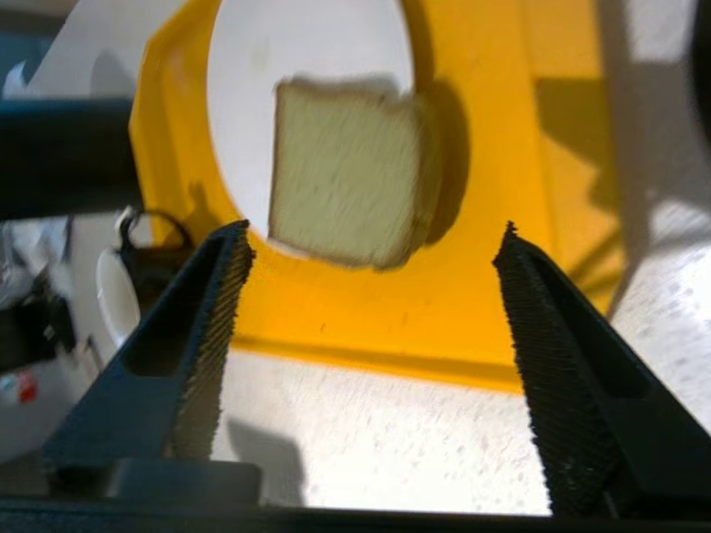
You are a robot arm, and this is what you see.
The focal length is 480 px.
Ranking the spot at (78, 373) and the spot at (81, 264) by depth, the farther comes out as the spot at (78, 373).
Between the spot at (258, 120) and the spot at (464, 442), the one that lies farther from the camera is the spot at (258, 120).
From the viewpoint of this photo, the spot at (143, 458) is 63 mm away.
